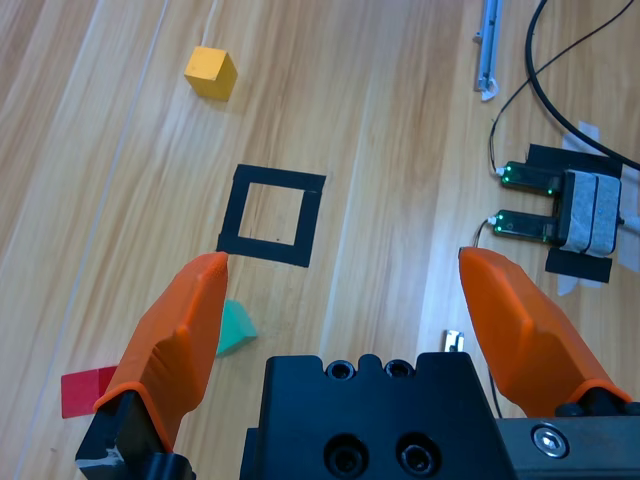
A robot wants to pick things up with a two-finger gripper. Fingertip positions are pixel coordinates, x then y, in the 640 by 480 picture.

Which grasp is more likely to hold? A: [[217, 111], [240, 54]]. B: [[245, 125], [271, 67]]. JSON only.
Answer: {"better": "A", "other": "misses"}

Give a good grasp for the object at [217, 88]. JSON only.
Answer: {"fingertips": [[191, 94], [239, 63]]}

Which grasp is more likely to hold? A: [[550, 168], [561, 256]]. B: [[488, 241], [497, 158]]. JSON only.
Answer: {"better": "A", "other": "slips"}

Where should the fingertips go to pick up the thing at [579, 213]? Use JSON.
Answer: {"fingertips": [[542, 252], [556, 166]]}

